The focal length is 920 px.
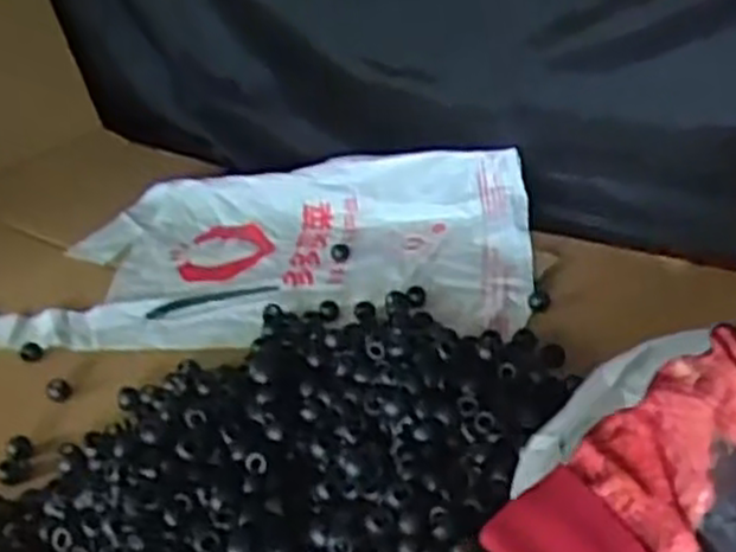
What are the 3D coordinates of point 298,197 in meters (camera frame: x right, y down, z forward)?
(-0.062, -0.070, 0.819)

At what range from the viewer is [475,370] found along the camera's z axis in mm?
568

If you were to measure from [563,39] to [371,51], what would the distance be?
21.3 centimetres

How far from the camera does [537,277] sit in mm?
699

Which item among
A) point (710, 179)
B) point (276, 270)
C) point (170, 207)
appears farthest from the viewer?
point (170, 207)

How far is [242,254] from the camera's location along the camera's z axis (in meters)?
0.787

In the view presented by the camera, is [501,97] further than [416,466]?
Yes

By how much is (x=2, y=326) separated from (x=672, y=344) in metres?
0.507

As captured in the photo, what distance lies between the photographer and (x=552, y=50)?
0.688 metres

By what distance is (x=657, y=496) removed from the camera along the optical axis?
31.2 centimetres

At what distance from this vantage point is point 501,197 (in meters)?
0.765

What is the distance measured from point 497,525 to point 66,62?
0.881 meters

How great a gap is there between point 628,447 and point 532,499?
40mm

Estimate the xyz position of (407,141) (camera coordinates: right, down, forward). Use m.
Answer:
(0.034, -0.117, 0.803)

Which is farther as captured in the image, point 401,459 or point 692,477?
point 401,459

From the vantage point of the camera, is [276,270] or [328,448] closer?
[328,448]

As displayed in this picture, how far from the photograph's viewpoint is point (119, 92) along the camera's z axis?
1042mm

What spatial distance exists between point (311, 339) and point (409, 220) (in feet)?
0.582

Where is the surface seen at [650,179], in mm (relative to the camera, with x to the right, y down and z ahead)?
(216, -74, 708)

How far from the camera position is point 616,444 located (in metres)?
0.333

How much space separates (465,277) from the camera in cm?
70.4

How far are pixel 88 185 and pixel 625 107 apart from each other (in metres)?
0.572

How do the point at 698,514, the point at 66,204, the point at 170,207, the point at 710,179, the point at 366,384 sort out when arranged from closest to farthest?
the point at 698,514, the point at 366,384, the point at 710,179, the point at 170,207, the point at 66,204
